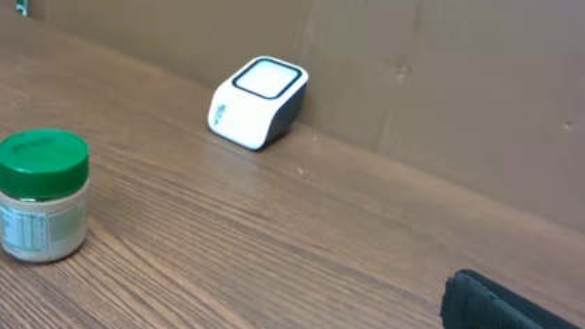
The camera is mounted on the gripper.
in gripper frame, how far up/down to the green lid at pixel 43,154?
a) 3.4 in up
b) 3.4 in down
b
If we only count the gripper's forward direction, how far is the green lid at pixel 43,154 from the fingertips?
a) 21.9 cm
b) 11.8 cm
a
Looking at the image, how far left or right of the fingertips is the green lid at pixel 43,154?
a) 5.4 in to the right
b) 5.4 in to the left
b
